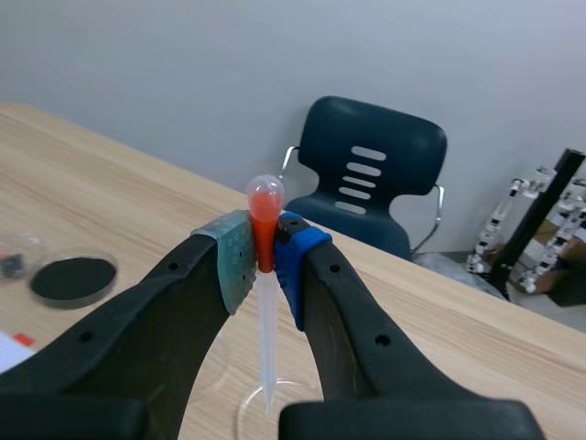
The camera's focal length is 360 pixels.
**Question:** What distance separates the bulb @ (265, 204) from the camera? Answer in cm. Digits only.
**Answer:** 11.4

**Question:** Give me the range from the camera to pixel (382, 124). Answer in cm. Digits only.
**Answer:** 109.4

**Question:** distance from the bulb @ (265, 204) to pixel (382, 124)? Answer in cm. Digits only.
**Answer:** 105.4

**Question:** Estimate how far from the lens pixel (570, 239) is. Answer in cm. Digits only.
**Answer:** 158.3

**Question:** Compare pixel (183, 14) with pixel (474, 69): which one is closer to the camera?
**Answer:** pixel (183, 14)

